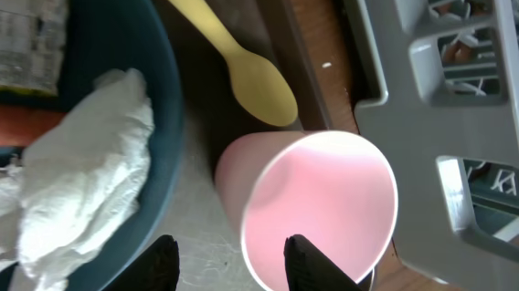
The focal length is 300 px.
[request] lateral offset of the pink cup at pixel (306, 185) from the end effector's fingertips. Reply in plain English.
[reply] Seen from the wrist camera, the pink cup at pixel (306, 185) is offset from the fingertips by 48 millimeters right.
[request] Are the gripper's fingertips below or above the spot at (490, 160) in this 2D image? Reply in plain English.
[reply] In the 2D image, the gripper's fingertips are below the spot at (490, 160).
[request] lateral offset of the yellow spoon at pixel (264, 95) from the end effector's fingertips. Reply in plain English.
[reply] Seen from the wrist camera, the yellow spoon at pixel (264, 95) is offset from the fingertips by 23 millimeters right.
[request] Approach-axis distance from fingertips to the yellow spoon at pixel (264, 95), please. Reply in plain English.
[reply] The forward distance from the fingertips along the gripper's axis to the yellow spoon at pixel (264, 95) is 113 millimeters.
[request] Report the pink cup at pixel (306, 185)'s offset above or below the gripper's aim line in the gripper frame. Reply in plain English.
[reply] In the gripper's frame, the vertical correction needed to align with the pink cup at pixel (306, 185) is 30 millimeters down.
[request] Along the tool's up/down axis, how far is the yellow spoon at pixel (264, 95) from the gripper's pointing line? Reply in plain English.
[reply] In the tool frame, the up-or-down offset from the tool line to the yellow spoon at pixel (264, 95) is 18 millimeters up.
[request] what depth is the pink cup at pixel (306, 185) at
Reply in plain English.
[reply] The pink cup at pixel (306, 185) lies at roughly 182 millimeters from the camera.
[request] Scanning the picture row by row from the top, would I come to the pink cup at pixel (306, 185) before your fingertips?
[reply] Yes.
